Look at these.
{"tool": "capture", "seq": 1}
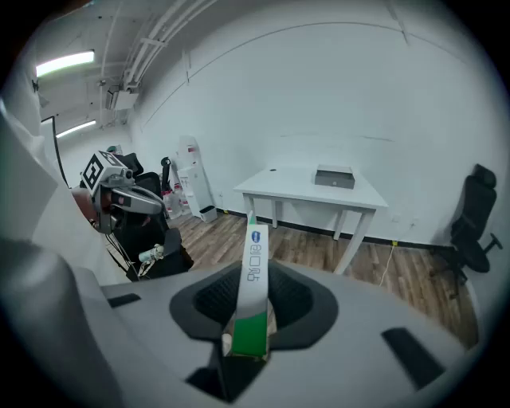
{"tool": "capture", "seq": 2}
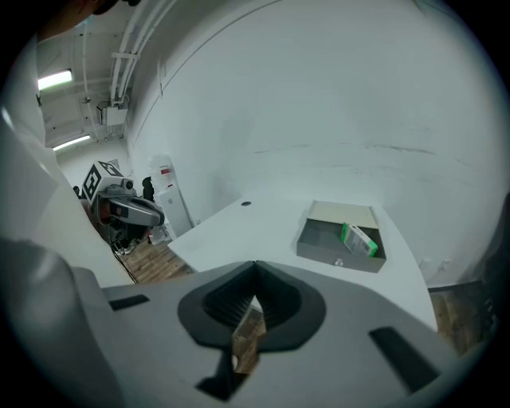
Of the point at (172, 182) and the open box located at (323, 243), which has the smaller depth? the open box located at (323, 243)
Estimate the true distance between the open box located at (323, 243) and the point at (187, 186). roughly 4.6 feet
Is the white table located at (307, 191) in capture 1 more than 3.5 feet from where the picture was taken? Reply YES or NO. NO
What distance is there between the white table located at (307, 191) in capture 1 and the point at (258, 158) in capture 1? roughly 2.6 feet
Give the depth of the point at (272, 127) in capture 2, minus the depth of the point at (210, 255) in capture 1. -2.2 feet
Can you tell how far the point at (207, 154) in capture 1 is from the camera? roughly 5.2 feet
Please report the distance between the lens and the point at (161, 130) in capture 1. roughly 6.0 feet
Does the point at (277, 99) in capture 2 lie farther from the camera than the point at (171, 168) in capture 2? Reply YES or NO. NO
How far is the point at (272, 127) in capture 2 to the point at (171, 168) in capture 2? roughly 4.5 feet
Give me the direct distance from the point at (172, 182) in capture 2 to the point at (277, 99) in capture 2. roughly 4.9 feet
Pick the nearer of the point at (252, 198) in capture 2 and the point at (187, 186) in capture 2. the point at (252, 198) in capture 2
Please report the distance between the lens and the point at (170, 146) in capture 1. roughly 6.2 feet
